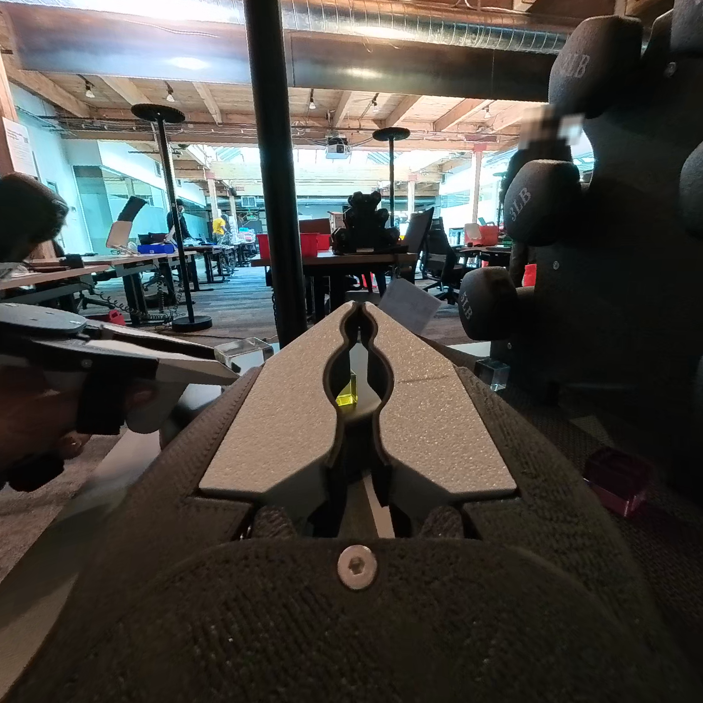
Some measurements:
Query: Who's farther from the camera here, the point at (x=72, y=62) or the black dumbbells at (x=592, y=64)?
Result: the point at (x=72, y=62)
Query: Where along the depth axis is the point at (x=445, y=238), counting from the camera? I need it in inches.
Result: 134.3 in
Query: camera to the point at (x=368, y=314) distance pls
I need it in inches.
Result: 4.8 in
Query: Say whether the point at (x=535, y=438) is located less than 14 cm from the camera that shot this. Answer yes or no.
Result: yes
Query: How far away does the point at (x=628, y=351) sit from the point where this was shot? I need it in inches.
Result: 8.9 in
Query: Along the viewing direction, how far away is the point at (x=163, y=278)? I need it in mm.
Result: 4201 mm
